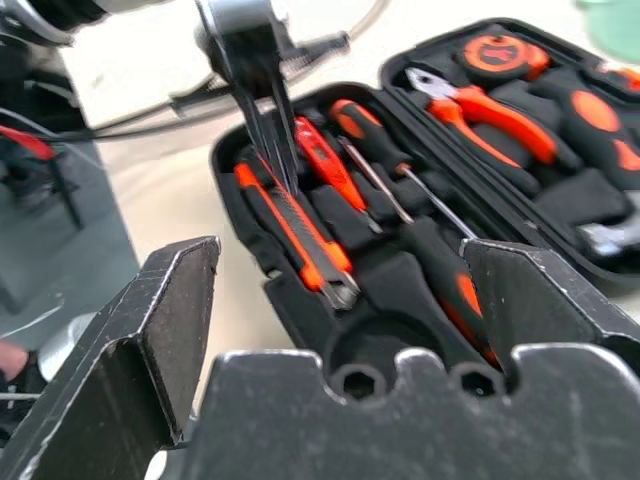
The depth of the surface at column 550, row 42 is 31.3 centimetres.
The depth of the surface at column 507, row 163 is 24.9 centimetres.
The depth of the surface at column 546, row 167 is 25.7 centimetres.
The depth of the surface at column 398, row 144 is 28.3 centimetres.
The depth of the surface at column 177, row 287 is 7.2 centimetres.
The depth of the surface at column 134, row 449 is 6.1 centimetres.
